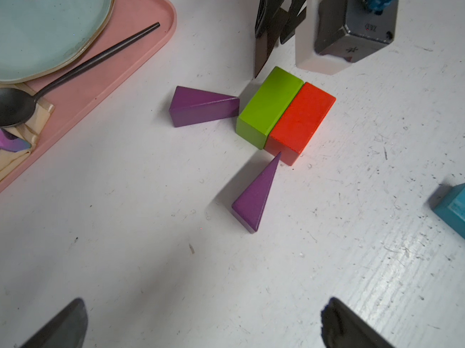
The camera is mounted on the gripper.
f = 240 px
Q1. How far do I need to slide sideways to line up with the teal plate at (30, 14)? Round it.
A1. 21 cm left.

Q2. How far do I need to slide sideways to line up with the green brick at (263, 112)? Round it.
A2. 5 cm right.

Q3. How much approach distance remains between the fingertips and the green brick at (263, 112)? Round it.
A3. 14 cm.

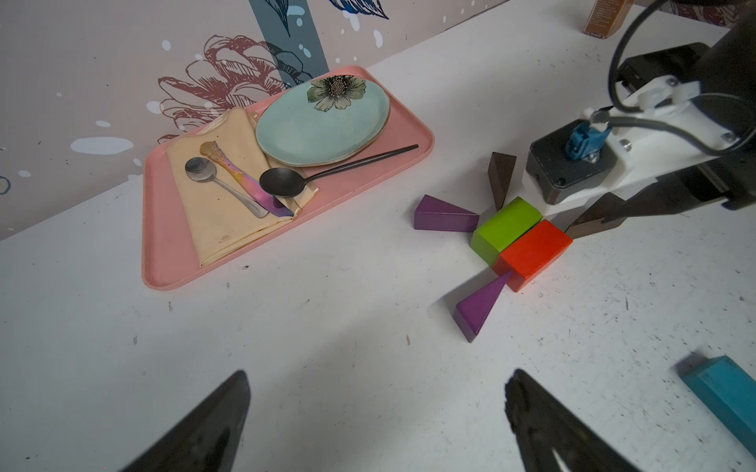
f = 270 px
Q4. How far do I need to slide sideways to line up with the teal plate at (329, 117)? Round it.
A4. 7 cm left.

Q5. How far do I need to slide sideways to line up with the pink tray at (171, 268)? Round it.
A5. 24 cm left.

Q6. How much approach distance remains between the fingertips and the green brick at (518, 217)? Round it.
A6. 17 cm.

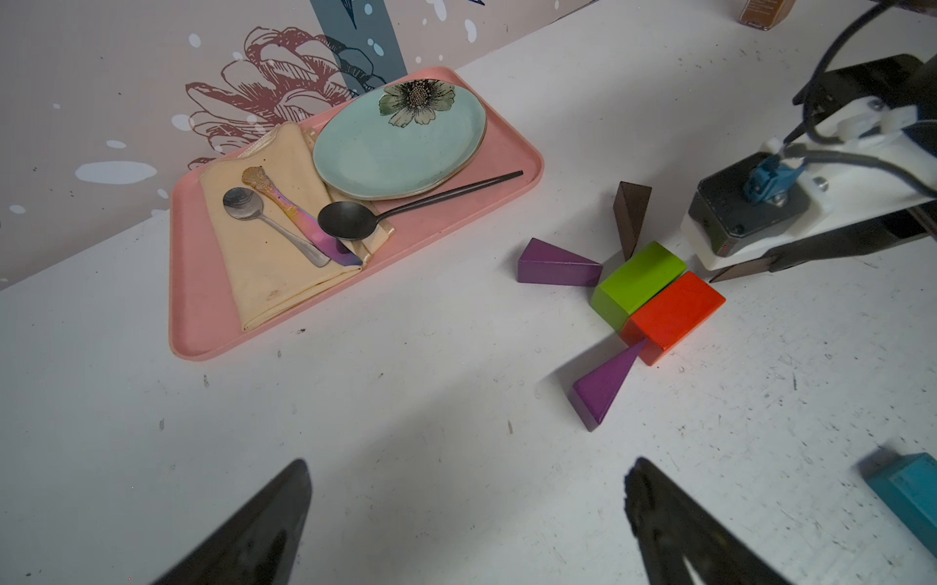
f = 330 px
Q7. How far do I need to slide sideways to line up with the teal plate at (405, 137)? Round it.
A7. 7 cm left.

Q8. How far do I need to slide sideways to line up with the green brick at (652, 269)? Round it.
A8. 13 cm right.

Q9. How much approach distance remains between the fingertips and the teal plate at (405, 137)? Round it.
A9. 36 cm.

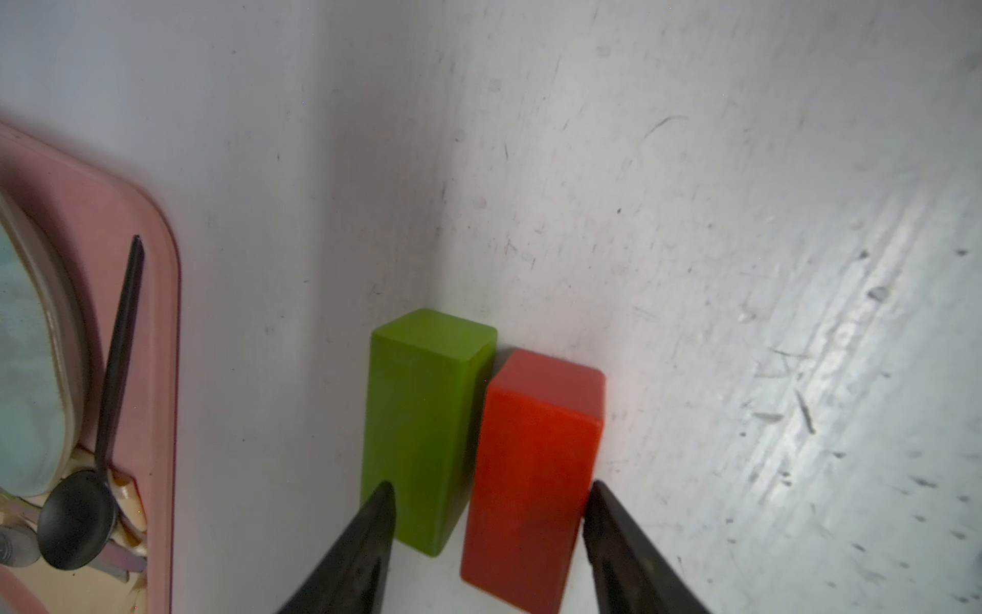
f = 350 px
Q10. How far do I need to slide sideways to line up with the pink tray at (90, 212)? Round it.
A10. 20 cm left.

Q11. How much approach distance remains between the fingertips and the pink tray at (90, 212)? Round it.
A11. 11 cm.

